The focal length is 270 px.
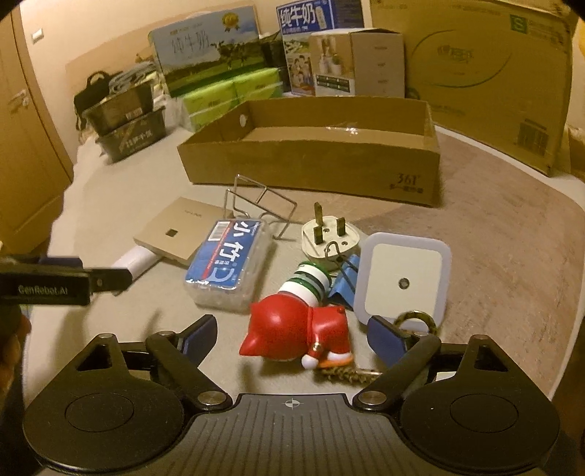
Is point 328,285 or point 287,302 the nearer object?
point 287,302

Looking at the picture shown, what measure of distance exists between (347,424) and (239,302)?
0.17m

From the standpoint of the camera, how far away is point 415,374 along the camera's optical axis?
0.219 feet

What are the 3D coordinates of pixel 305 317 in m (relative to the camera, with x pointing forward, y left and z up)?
(0.167, -0.008, -0.040)

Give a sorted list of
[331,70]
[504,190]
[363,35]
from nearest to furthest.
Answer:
1. [504,190]
2. [363,35]
3. [331,70]

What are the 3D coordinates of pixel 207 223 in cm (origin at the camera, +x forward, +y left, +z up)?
(28.9, 9.3, 3.3)

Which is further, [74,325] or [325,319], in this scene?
[74,325]

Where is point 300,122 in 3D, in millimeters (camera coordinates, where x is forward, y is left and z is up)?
(470, -16, 245)

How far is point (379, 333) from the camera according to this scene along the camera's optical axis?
0.378ft

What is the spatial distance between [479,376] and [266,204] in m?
0.29

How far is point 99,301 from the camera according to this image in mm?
250

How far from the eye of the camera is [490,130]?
0.34 meters

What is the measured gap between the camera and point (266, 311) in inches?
6.65

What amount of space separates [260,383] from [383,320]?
103 mm

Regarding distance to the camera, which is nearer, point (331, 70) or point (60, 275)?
point (60, 275)

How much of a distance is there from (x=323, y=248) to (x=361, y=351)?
9.2 centimetres

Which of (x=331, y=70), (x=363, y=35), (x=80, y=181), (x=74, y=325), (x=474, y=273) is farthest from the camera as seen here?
(x=80, y=181)

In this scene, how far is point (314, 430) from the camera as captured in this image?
0.05 m

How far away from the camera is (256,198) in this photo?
0.33 m

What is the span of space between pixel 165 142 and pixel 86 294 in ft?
1.86

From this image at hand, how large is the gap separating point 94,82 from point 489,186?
183.0cm

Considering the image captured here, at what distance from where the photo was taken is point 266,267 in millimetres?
251

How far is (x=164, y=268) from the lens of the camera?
10.63 inches
